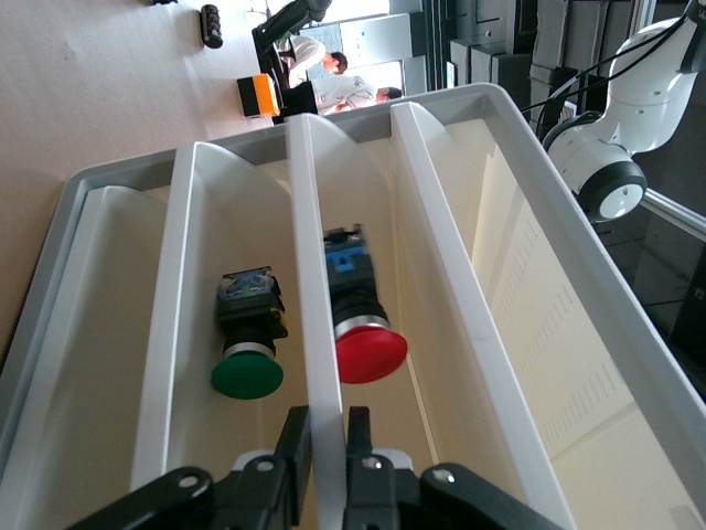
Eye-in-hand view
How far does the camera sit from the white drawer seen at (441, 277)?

0.197 m.

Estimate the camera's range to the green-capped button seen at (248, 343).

0.240 m.

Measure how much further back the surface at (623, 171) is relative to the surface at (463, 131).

0.365 m.

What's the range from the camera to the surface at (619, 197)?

0.675 m.

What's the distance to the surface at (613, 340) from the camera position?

0.185 m.

